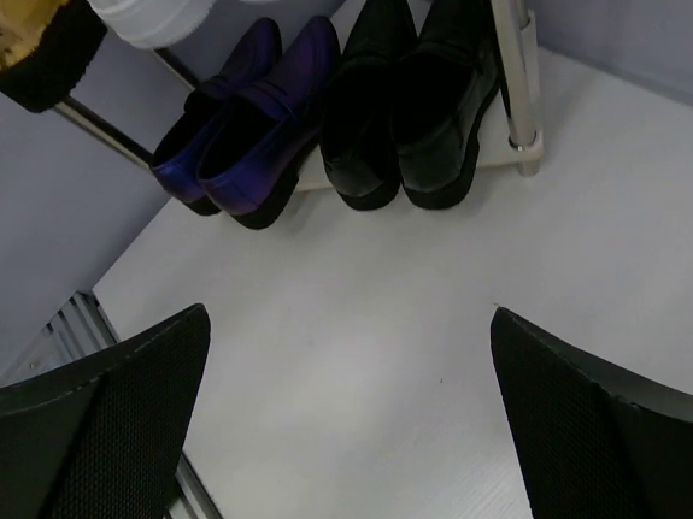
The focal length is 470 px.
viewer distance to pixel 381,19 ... 21.9 in
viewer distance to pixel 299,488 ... 21.0 in
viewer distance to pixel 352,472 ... 20.2 in
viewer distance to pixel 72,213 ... 29.0 in
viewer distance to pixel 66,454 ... 3.0 in
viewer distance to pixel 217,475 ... 23.0 in
